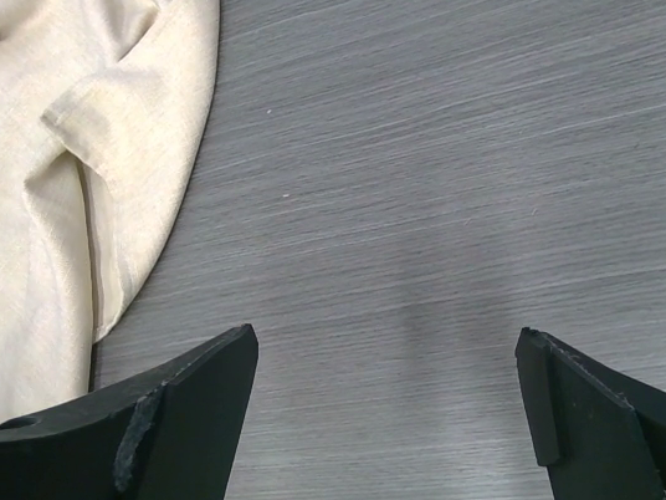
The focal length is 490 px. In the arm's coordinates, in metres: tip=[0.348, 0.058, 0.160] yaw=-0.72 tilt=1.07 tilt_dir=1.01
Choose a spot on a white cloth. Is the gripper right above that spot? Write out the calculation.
White cloth: at (104, 66)
Spot straight below the gripper: (461, 354)
Offset right in the image ≈ -0.270 m
Offset up in the image ≈ 0.222 m
Image right, in the arm's axes = (cos(yaw), sin(yaw)) = (cos(-0.72), sin(-0.72)) = (0.752, -0.659)
Image up, in the arm's axes = (-sin(yaw), cos(yaw)) = (0.659, 0.752)
Move = offset right × image right + offset up × image up = -0.270 × (0.752, -0.659) + 0.222 × (0.659, 0.752) = (-0.057, 0.345) m
Target = tip + move = (0.348, 0.058) + (-0.057, 0.345) = (0.291, 0.403) m
Distance to move = √((-0.057)² + 0.345²) = 0.350 m
Lined up (within 0.02 m)? 0.350 ≥ 0.02, so no
